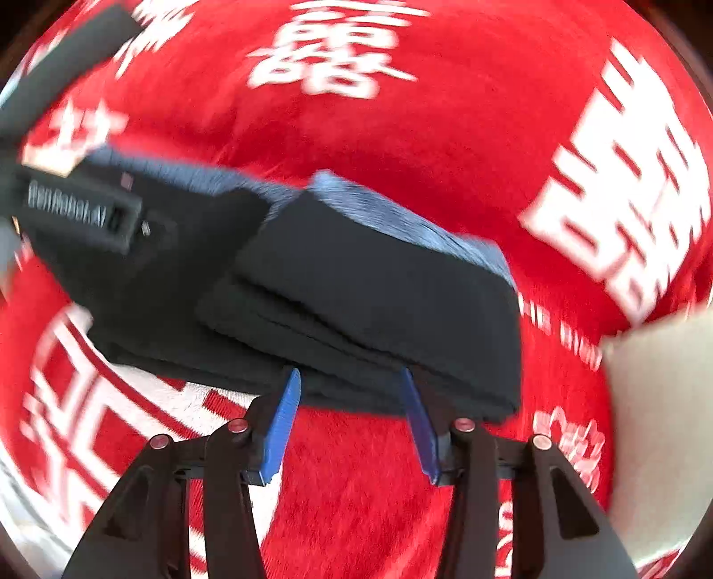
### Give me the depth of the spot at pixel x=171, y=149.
28.9 centimetres

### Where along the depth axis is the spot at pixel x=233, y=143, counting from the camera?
29.0 centimetres

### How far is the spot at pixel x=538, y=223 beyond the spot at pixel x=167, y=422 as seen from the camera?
11.2 centimetres

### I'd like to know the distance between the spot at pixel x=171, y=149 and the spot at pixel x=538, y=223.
49.7 centimetres

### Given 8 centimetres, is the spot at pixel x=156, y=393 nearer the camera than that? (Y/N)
N

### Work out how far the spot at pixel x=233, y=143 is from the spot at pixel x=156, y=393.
30.7 centimetres

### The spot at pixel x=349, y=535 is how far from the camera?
13.3 centimetres

